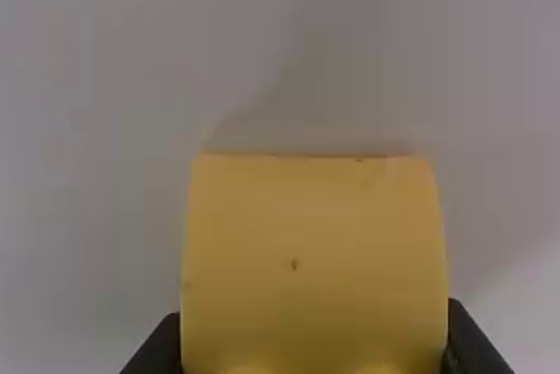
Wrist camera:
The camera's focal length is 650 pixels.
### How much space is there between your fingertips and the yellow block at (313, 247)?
2.5 centimetres, roughly.

